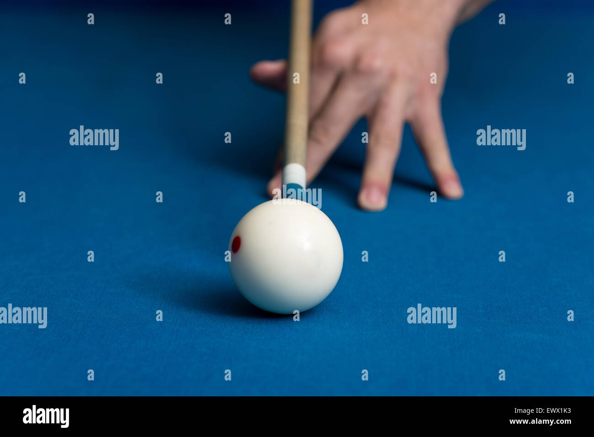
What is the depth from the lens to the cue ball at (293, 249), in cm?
79.2
